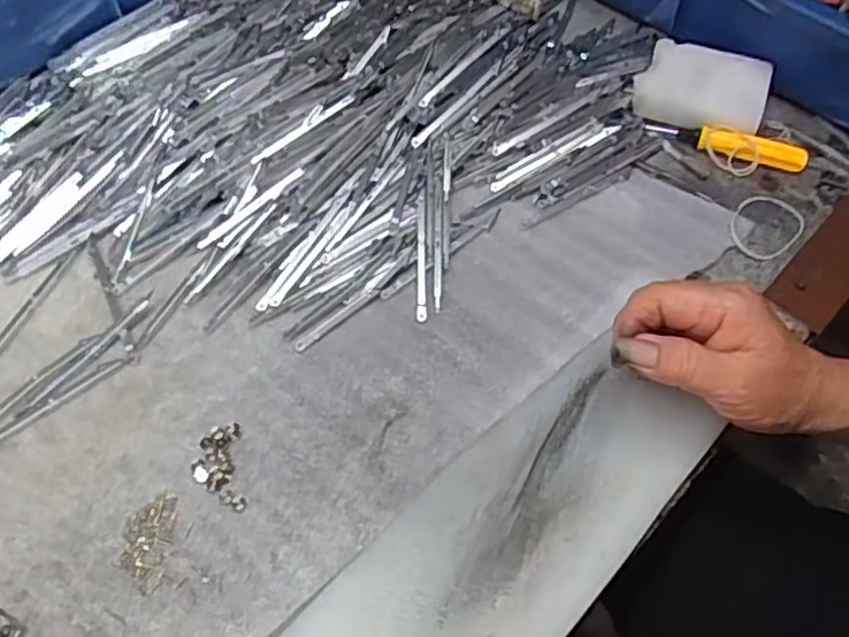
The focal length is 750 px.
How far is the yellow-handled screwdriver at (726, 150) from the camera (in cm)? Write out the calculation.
Edge pixels: (644, 127), (809, 162)
Actual size across the view ≈ 11.2 cm
Size in the image = √((809 − 644)² + (162 − 127)²) = 169 px
Depth = focal length × actual size / size in the image = 750 × 11.2 / 169 = 49.7 cm
